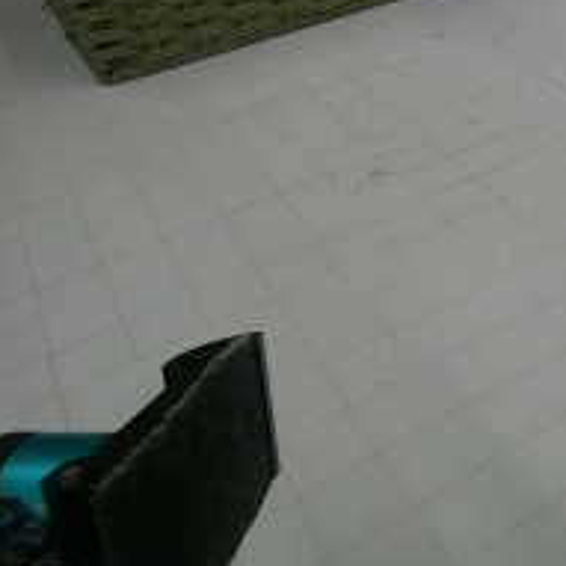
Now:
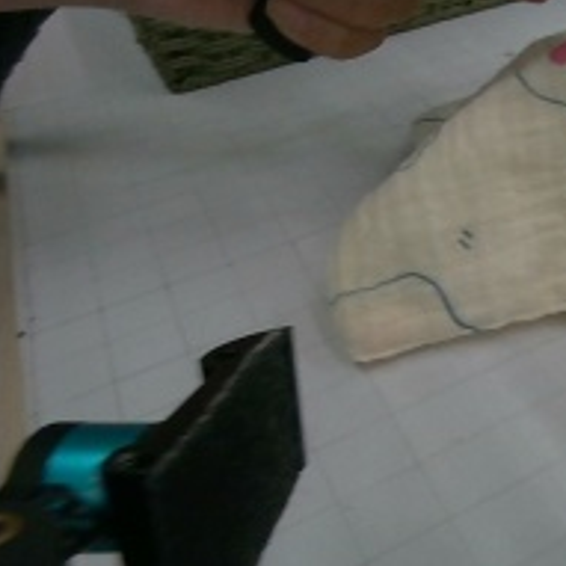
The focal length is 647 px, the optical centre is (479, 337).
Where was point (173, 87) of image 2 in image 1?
[104, 79]
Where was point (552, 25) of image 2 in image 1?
[484, 5]
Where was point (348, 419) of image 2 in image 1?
[282, 373]
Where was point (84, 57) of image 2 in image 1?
[12, 54]
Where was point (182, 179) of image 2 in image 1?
[115, 164]
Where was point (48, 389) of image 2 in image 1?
out of view
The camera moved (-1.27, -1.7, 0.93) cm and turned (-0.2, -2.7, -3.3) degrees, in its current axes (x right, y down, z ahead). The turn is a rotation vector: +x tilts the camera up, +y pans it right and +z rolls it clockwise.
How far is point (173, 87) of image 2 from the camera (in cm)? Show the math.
In image 1: (104, 79)
Lens distortion: small
With the camera's turn undone = (104, 79) rotated by (0.2, 2.7, 3.3) degrees = (158, 63)
Shift in y = 63 − 87 = -24 px
Pixels from centre = 63 − 337 = -274 px
Depth = (focal length × move down − pixels from centre × move ahead) / shift = (647 × (-1.7) − (-274) × 0.93) / (-24) = (-1099.9 − (-254.82)) / (-24) = -845.08 / (-24) = 35.2 cm
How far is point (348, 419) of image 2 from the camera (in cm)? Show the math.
In image 1: (282, 373)
Lens distortion: small
With the camera's turn undone = (282, 373) rotated by (0.2, 2.7, 3.3) degrees = (313, 360)
Shift in y = 360 − 419 = -59 px
Pixels from centre = 360 − 337 = 23 px
Depth = (focal length × move down − pixels from centre × move ahead) / shift = (647 × (-1.7) − 23 × 0.93) / (-59) = (-1099.9 − 21.39) / (-59) = -1121.29 / (-59) = 19.0 cm
